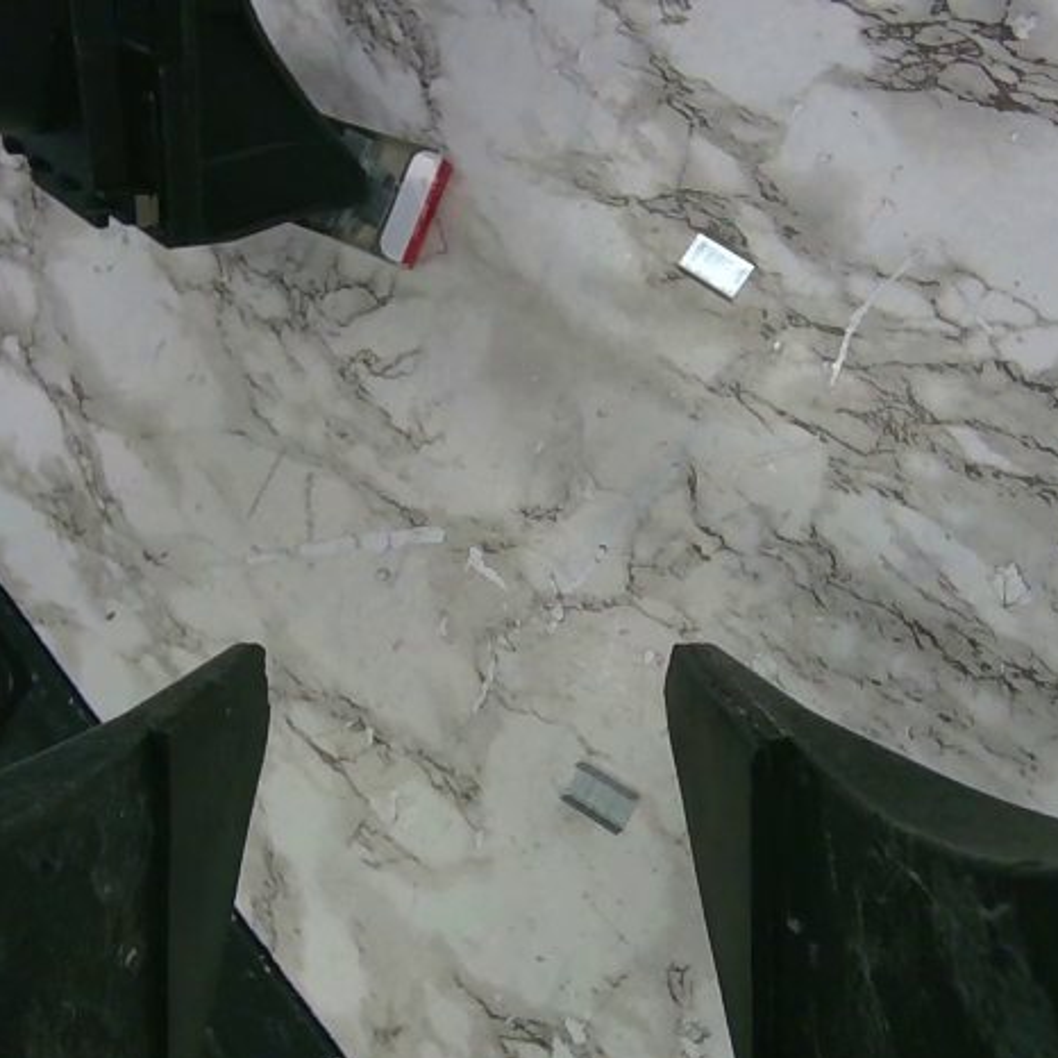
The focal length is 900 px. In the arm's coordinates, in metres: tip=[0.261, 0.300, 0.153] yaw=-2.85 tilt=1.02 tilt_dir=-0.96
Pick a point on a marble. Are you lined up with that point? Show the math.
Marble: pixel (511, 466)
Where the gripper would land, going straight down: (687, 633)
Gap right in the image ~ -0.057 m
Gap up in the image ~ 0.056 m
Image right, in the arm's axes = (cos(yaw), sin(yaw)) = (cos(-2.85), sin(-2.85)) = (-0.958, -0.287)
Image up, in the arm's axes = (-sin(yaw), cos(yaw)) = (0.287, -0.958)
Move = gap right * image right + gap up * image up = -0.057 * (-0.958, -0.287) + 0.056 * (0.287, -0.958) = (0.071, -0.037) m
Target = tip + move = (0.261, 0.300) + (0.071, -0.037) = (0.332, 0.263) m
Distance to move = sqrt(0.071**2 + (-0.037)**2) = 0.080 m
Lined up (within 0.02 m)? 0.080 >= 0.02, so no
